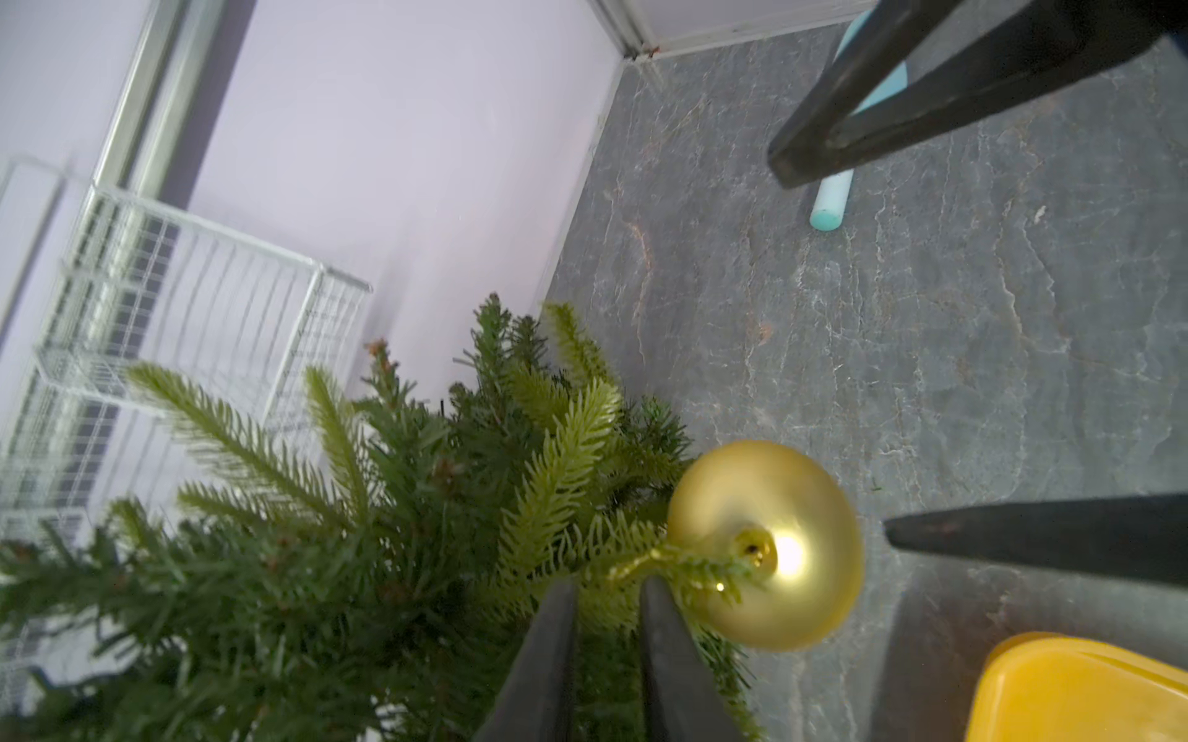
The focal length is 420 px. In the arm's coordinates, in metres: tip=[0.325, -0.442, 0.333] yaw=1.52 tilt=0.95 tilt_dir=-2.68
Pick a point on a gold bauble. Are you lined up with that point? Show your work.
Gold bauble: pixel (810, 573)
Going straight down, the gripper lands at: (821, 537)
Error right in the image ≈ 0.038 m, after correcting for the viewing angle (in raw pixels, the point is left of the landing spot)
Error up in the image ≈ 0.004 m
Image right, in the arm's axes = (cos(yaw), sin(yaw)) = (cos(1.52), sin(1.52)) = (0.051, 0.999)
Image up, in the arm's axes = (-sin(yaw), cos(yaw)) = (-0.999, 0.051)
Move = error right · image right + error up · image up = 0.038 · (0.051, 0.999) + 0.004 · (-0.999, 0.051) = (-0.002, 0.038) m
Target = tip + move = (0.325, -0.442) + (-0.002, 0.038) = (0.323, -0.404) m
Distance to move = √((-0.002)² + 0.038²) = 0.038 m
Lined up (within 0.02 m)? 0.038 ≥ 0.02, so no
